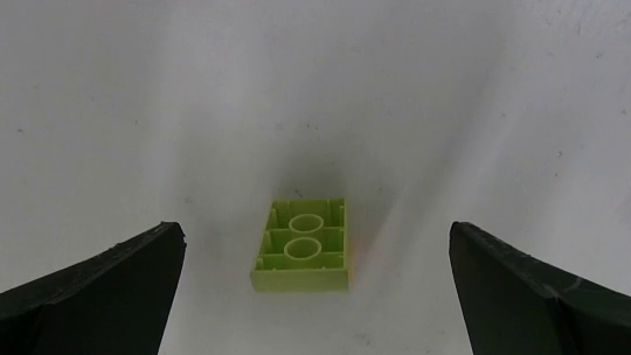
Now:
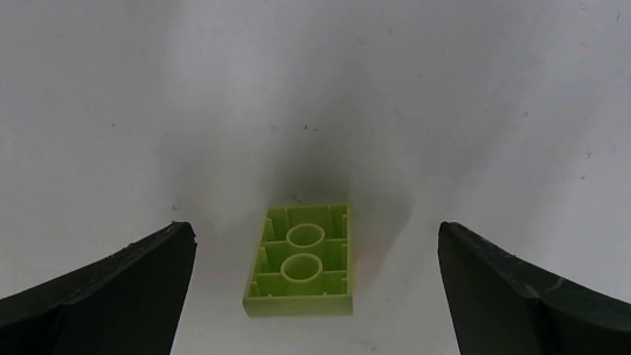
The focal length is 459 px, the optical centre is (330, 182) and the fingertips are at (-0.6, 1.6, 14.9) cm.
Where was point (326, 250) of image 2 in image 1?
[324, 235]
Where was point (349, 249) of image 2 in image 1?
[346, 235]
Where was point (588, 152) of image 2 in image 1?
[560, 151]
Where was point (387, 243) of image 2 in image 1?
[380, 235]
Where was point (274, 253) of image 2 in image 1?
[277, 239]
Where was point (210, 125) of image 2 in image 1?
[221, 123]
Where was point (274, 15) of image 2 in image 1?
[282, 26]
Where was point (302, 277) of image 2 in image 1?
[303, 255]
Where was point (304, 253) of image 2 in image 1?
[305, 237]
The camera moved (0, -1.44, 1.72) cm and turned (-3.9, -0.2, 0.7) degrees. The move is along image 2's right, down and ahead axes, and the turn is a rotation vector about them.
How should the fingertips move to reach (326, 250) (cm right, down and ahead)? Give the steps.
In image 1: (324, 235)
Lens distortion: small
Without the rotation = (324, 235) rotated by (3.9, 0.2, -0.7) degrees = (326, 204)
Shift in y = 204 − 250 = -46 px
Pixels from centre = 204 − 182 = 22 px
Depth = (focal length × move down − pixels from centre × move ahead) ÷ shift = (459 × (-1.44) − 22 × 1.72) ÷ (-46) = (-660.96 − 37.84) ÷ (-46) = -698.8 ÷ (-46) = 15.2 cm
Right of the camera = (x − centre x) × depth ÷ focal length = (326 − 330) × 15.2 ÷ 459 = -0.1 cm
Down from the camera = (y − centre y) × depth ÷ focal length = (250 − 182) × 15.2 ÷ 459 = 2.3 cm
From the fingertips = (right, down, depth) − fingertips = (-0.1, 2.3, 15.2) − (-0.6, 1.6, 14.9) = (0.5, 0.7, 0.3) cm
Is that point where the fingertips would close? yes
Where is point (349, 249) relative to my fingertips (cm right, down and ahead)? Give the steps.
In image 1: (346, 235)
Lens distortion: small
Without the rotation = (346, 235) rotated by (3.9, 0.2, -0.7) degrees = (348, 203)
Shift in y = 203 − 249 = -46 px
Pixels from centre = 203 − 182 = 21 px
Depth = (focal length × move down − pixels from centre × move ahead) ÷ shift = (459 × (-1.44) − 21 × 1.72) ÷ (-46) = (-660.96 − 36.12) ÷ (-46) = -697.08 ÷ (-46) = 15.2 cm
Right of the camera = (x − centre x) × depth ÷ focal length = (349 − 330) × 15.2 ÷ 459 = 0.6 cm
Down from the camera = (y − centre y) × depth ÷ focal length = (249 − 182) × 15.2 ÷ 459 = 2.2 cm
From the fingertips = (right, down, depth) − fingertips = (0.6, 2.2, 15.2) − (-0.6, 1.6, 14.9) = (1.2, 0.6, 0.3) cm
Is that point where the fingertips would close? yes
